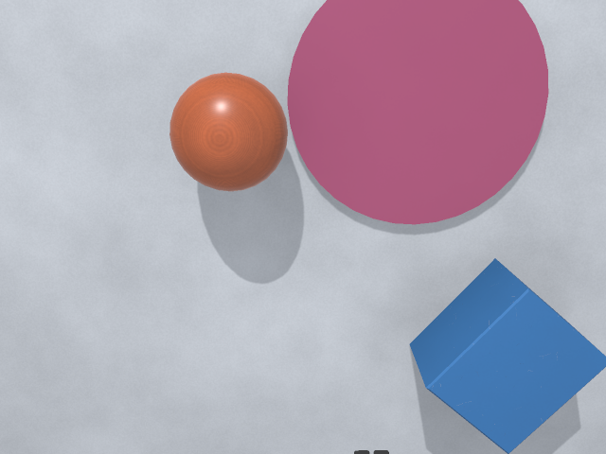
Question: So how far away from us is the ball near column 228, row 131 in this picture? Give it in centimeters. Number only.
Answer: 17.4

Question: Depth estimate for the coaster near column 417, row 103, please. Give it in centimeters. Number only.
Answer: 20.8

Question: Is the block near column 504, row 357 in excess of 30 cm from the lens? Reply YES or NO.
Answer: NO

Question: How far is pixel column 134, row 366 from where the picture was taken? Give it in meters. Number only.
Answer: 0.243

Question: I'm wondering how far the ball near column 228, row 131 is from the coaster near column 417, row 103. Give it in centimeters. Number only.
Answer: 7.9

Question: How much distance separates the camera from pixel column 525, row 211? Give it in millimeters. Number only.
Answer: 221

